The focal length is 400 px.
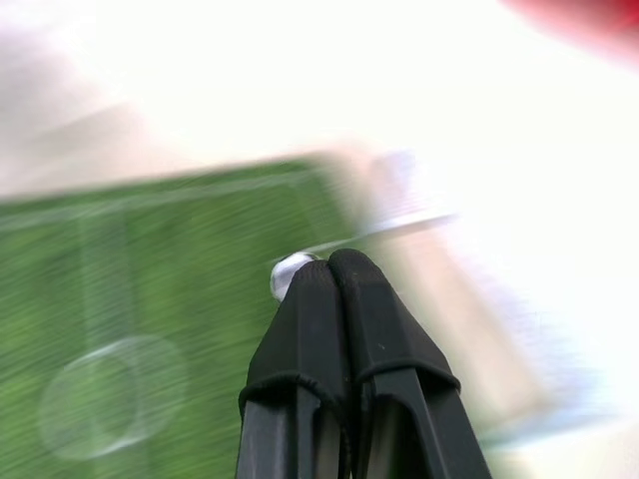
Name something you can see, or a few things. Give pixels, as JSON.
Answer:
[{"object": "ball", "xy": [288, 272]}]

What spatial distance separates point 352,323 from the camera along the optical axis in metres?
0.067

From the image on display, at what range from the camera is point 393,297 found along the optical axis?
70 millimetres

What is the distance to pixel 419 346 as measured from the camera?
0.064 meters

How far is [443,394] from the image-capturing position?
0.201ft

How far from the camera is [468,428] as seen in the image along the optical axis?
58 mm

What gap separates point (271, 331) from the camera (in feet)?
0.221

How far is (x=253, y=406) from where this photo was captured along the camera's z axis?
60mm
